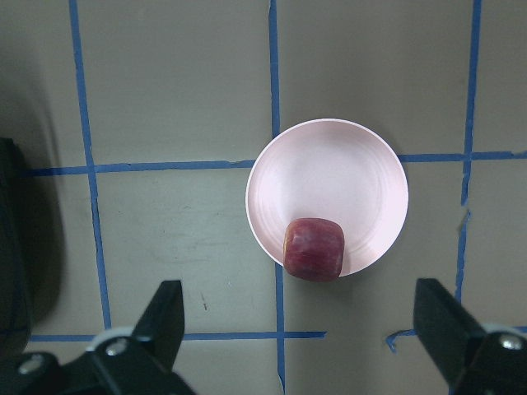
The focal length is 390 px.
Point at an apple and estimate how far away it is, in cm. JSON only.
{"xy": [314, 240], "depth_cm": 42.9}
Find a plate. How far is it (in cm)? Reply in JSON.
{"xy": [328, 169], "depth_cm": 48.0}
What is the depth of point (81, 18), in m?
0.456
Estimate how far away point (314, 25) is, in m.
0.454
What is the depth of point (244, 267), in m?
0.510
